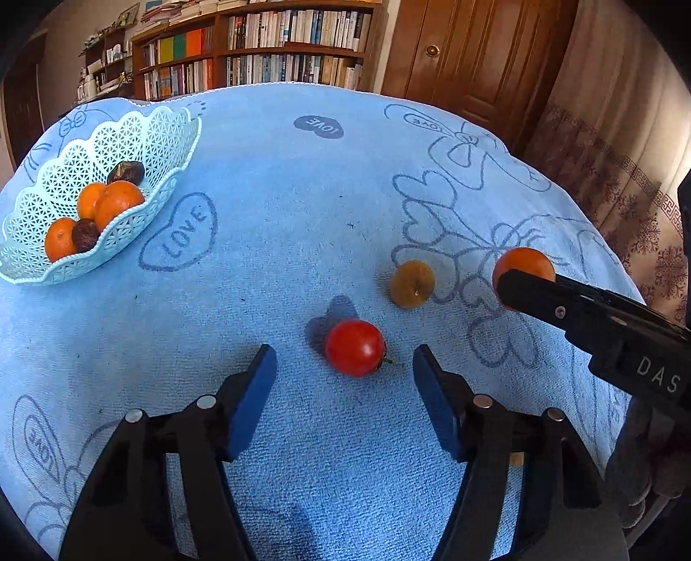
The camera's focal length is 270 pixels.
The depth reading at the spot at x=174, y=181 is 136mm.
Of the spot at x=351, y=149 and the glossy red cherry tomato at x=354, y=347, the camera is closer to the glossy red cherry tomato at x=354, y=347.
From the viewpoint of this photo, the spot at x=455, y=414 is 68mm away.
